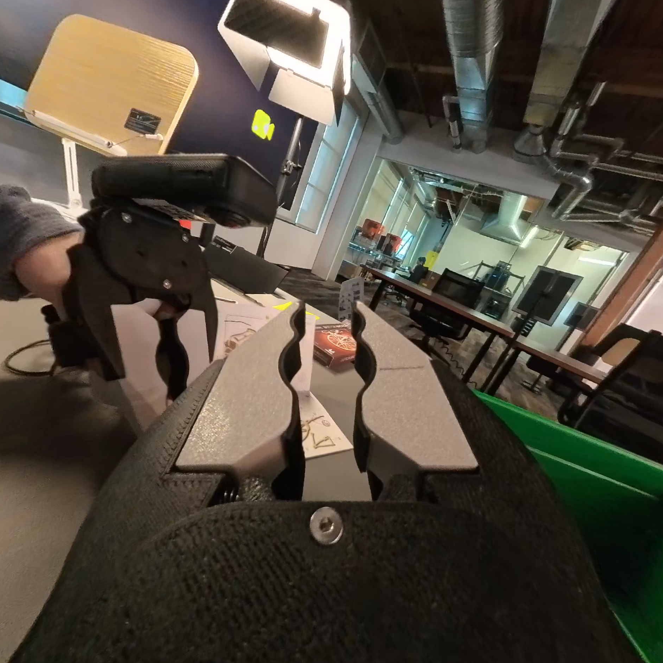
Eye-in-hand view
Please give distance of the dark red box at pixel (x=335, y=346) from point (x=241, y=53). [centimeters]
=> approximately 64.5 centimetres
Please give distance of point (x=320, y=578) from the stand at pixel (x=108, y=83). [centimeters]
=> approximately 83.0 centimetres
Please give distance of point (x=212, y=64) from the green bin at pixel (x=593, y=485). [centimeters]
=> approximately 210.7 centimetres
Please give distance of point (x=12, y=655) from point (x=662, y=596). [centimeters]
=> approximately 37.9 centimetres
